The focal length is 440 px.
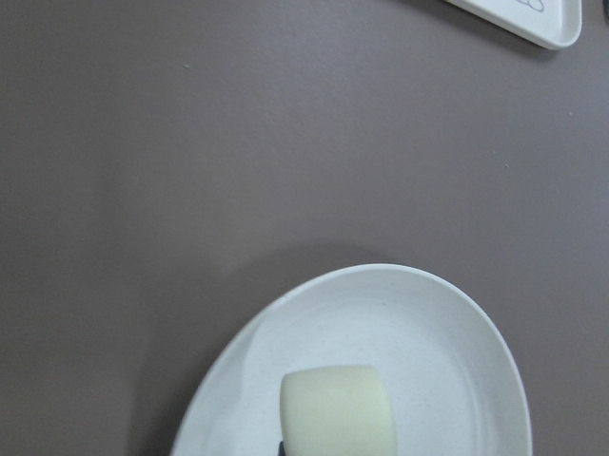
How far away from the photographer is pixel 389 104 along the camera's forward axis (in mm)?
282

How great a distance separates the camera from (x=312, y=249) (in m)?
0.25

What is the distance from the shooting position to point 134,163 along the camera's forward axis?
0.21 meters

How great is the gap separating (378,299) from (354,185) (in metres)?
0.07

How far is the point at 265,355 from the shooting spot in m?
0.23

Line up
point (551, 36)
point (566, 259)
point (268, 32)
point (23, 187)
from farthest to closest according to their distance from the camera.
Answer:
point (551, 36) > point (566, 259) > point (268, 32) > point (23, 187)

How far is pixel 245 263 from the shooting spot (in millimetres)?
230

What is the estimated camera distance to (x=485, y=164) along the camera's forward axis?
30.9cm

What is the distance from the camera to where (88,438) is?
0.623 ft

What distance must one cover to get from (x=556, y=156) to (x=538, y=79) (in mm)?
63

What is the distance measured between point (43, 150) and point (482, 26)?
30.7 cm

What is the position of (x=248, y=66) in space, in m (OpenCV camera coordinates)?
(-0.031, -0.091, 0.247)

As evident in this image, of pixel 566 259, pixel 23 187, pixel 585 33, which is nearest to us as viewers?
pixel 23 187

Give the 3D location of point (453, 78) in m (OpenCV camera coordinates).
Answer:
(0.103, -0.106, 0.308)

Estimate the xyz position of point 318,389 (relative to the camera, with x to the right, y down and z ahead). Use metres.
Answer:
(0.004, 0.047, 0.131)

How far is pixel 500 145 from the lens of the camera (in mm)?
318

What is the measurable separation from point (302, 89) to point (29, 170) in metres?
0.15

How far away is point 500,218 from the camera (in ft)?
1.01

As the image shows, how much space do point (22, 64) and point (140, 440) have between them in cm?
18.0

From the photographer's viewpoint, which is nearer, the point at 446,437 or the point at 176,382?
the point at 176,382

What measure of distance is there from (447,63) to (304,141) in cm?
13.1

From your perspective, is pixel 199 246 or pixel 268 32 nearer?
pixel 199 246

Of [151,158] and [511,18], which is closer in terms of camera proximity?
[151,158]
